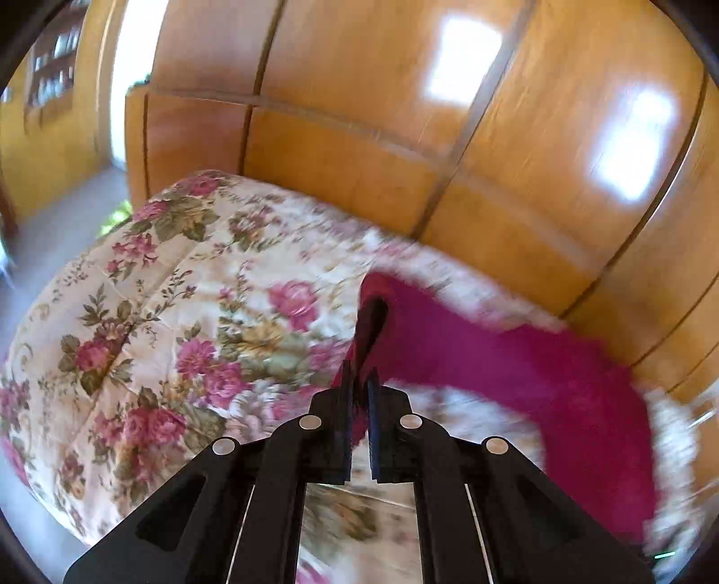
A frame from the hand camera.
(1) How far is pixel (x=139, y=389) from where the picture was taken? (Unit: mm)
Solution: 175
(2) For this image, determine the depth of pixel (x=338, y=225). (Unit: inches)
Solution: 16.6
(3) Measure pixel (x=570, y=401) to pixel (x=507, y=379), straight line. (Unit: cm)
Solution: 13.8
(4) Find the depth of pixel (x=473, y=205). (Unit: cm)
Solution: 41.5
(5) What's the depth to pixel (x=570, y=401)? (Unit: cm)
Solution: 31.8
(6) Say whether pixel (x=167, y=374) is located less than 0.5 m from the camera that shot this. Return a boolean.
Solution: true
